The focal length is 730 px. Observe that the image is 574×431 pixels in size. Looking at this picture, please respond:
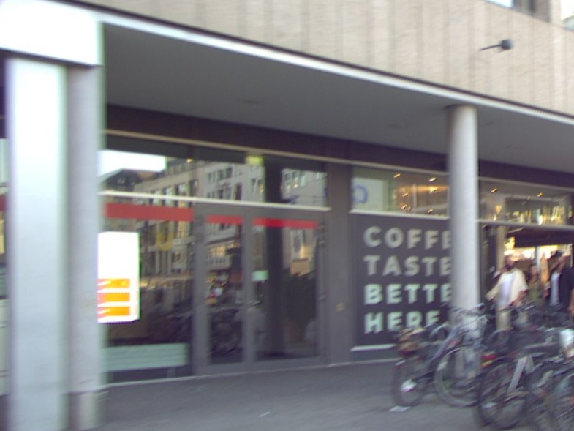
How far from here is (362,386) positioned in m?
9.22

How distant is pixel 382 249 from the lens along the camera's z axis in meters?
13.0

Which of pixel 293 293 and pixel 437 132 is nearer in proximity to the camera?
pixel 437 132

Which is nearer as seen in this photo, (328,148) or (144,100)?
(144,100)

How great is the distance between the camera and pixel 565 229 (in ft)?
53.6

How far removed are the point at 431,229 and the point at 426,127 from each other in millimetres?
2361

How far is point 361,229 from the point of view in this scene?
12841 mm

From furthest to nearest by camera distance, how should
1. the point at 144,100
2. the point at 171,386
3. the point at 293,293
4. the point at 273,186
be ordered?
the point at 273,186
the point at 293,293
the point at 144,100
the point at 171,386

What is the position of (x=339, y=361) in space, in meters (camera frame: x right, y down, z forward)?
(0.89, 2.40, 12.36)

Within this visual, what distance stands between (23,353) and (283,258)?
25.2 feet

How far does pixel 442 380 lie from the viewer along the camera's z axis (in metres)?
8.12

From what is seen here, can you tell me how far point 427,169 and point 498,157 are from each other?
1808mm

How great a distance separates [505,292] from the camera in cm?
1258

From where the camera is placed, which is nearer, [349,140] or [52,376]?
[52,376]

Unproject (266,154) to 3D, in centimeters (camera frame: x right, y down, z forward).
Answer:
(-29, -97, 1241)

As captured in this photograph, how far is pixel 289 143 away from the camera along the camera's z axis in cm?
1234

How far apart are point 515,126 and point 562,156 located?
3.04 m

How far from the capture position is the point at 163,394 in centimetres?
926

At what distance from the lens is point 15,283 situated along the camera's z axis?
7051 mm

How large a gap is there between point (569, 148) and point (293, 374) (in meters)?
6.89

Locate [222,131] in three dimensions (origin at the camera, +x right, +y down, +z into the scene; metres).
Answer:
(-0.93, -1.24, 11.81)

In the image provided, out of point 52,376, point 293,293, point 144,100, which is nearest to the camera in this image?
point 52,376

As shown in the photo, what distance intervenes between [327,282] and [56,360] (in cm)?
579
